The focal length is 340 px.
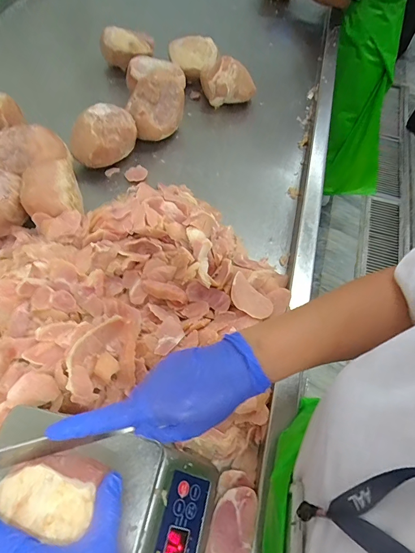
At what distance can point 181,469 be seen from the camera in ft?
1.38

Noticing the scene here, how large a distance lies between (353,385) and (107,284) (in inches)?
16.17

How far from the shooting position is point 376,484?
0.21 meters

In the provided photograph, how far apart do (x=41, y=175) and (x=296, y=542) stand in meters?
0.66

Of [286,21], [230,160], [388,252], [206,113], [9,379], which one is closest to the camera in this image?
[9,379]

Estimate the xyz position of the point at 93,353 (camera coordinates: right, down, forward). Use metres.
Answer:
(-0.167, 0.112, 0.502)

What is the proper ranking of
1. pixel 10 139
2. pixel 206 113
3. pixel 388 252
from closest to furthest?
pixel 10 139 → pixel 206 113 → pixel 388 252

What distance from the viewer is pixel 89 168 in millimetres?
765

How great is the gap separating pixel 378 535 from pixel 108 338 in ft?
1.33

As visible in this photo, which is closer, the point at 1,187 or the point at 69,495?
the point at 69,495

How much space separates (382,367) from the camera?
0.815 ft

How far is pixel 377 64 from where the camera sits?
1316 mm

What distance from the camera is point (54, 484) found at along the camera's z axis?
0.29m

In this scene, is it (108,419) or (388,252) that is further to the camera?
(388,252)

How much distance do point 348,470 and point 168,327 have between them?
0.33m

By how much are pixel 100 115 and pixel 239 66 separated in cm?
40.4

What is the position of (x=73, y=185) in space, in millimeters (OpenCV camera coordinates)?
(-252, -171, 649)

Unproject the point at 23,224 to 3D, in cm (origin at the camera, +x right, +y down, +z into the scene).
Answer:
(-34.2, -9.6, 63.9)

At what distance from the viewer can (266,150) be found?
2.716ft

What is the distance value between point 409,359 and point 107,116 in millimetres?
730

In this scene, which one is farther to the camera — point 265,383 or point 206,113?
point 206,113

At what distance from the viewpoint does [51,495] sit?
287mm

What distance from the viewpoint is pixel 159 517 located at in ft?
1.26
